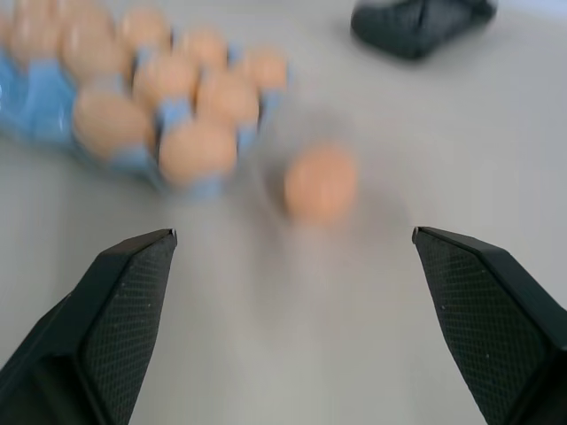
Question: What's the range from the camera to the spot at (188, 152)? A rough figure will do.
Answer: approx. 0.20 meters

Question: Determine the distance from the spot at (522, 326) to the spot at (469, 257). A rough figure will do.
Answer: approx. 0.02 meters

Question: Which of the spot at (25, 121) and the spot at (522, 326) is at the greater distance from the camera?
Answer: the spot at (25, 121)

